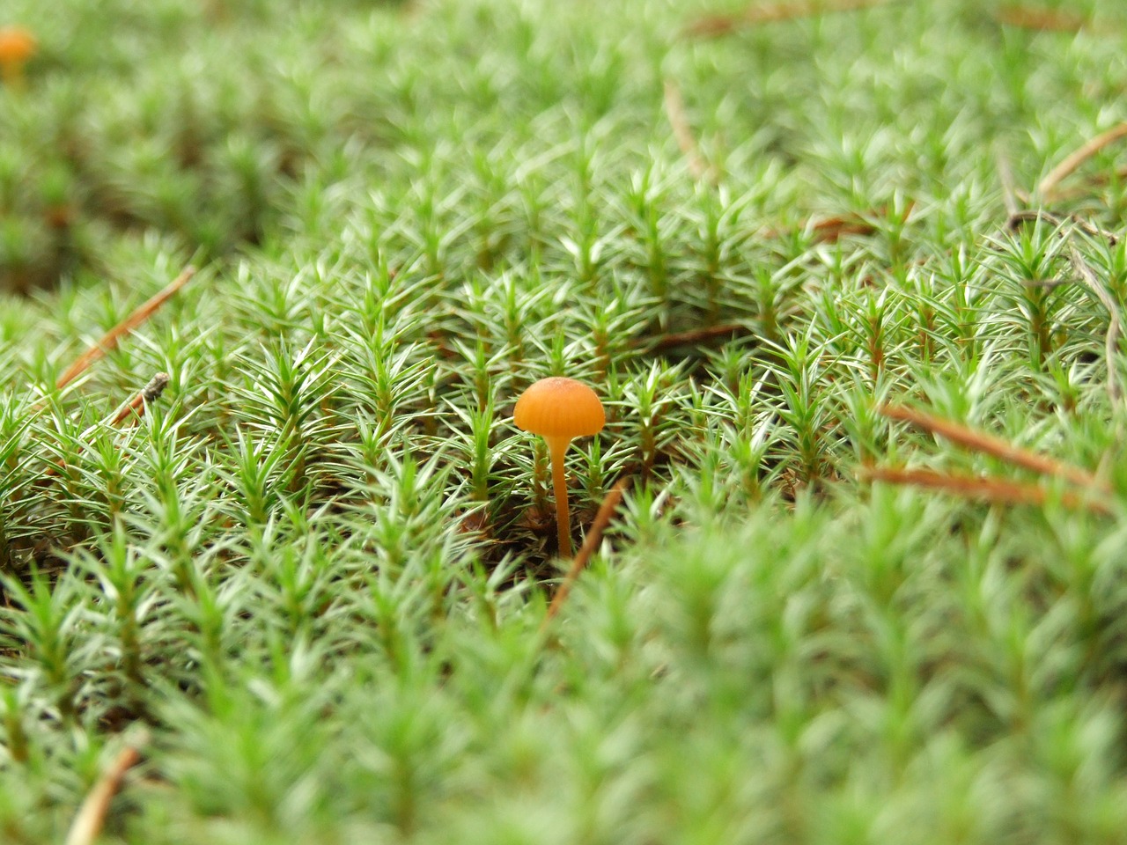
the brown pine needle seen at [978, 487] to the mushroom stem seen at [560, 491] straight line (meters): 0.063
range to the brown pine needle seen at [978, 487] (meters): 0.202
depth at the mushroom seen at [558, 430] (meters): 0.225
Euclidean point [439, 407]–the mushroom seen at [558, 430] (meters): 0.032
closer one (point [743, 416], point [885, 608]): point [885, 608]
range to point [966, 282] (meters): 0.245
